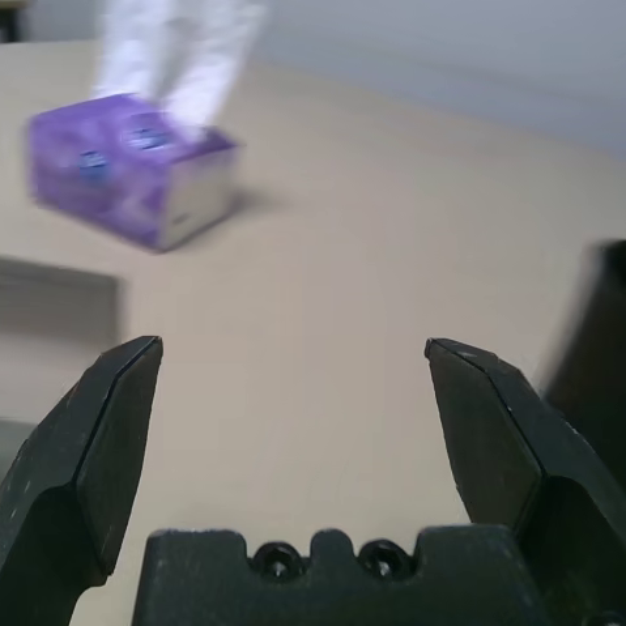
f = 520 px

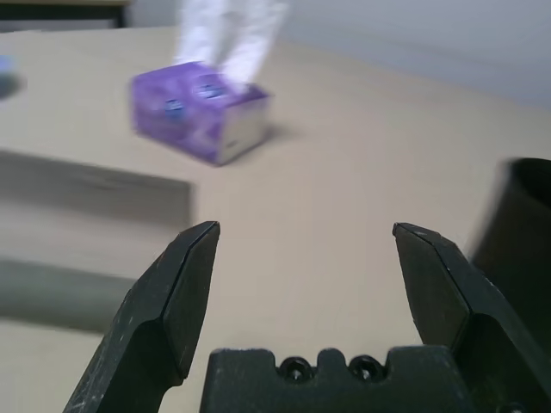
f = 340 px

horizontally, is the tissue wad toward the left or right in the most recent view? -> left
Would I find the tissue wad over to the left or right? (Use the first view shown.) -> left
